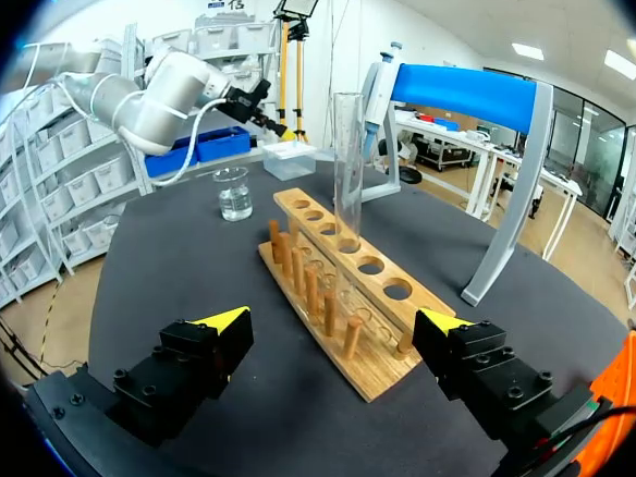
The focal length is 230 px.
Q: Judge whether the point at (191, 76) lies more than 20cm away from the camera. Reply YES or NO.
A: YES
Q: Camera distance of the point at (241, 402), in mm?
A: 157mm
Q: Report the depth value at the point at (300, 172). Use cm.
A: 55.7cm
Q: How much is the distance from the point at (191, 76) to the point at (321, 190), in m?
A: 0.353m
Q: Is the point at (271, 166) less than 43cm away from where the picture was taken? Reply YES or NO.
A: NO
